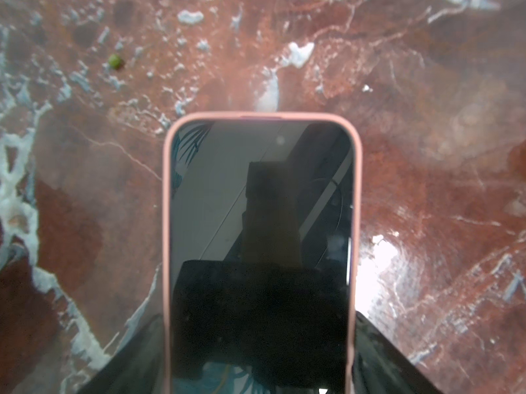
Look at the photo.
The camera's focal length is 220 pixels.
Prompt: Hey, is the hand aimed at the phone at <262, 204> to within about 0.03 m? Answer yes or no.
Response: no

